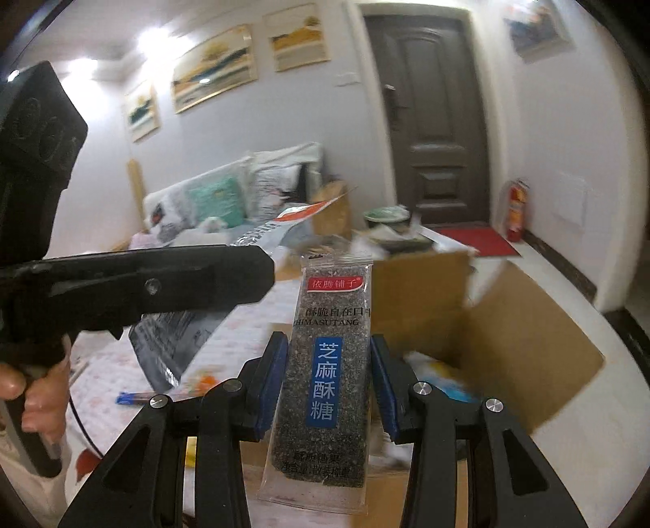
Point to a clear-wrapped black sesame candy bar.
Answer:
(329,366)

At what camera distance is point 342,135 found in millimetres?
1574

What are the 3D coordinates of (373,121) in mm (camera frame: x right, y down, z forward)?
(348, -1096, 1497)

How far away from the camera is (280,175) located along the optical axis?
62.05 inches

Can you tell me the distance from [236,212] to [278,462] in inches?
71.12

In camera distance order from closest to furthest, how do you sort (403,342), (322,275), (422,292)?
(322,275) → (422,292) → (403,342)

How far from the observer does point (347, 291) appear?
0.458 ft

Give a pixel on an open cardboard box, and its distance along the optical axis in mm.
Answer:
[516, 325], 163 mm

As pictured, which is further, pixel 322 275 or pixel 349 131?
pixel 349 131

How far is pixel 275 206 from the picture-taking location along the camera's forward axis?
1.625m

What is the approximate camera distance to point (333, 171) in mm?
1708

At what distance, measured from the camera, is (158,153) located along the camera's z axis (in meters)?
1.740

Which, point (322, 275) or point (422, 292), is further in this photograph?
point (422, 292)

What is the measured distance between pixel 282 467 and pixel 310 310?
8.2 centimetres

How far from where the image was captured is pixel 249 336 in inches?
17.32

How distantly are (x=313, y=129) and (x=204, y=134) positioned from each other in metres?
0.917

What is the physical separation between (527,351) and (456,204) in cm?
212.5

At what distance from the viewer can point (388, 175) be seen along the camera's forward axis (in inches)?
66.26

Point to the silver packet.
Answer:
[175,341]

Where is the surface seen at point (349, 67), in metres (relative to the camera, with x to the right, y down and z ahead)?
(0.180, -1.488, 1.307)

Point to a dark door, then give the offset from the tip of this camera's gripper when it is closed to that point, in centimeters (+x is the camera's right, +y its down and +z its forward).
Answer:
[435, 118], offset (89.0, -130.5, 143.8)
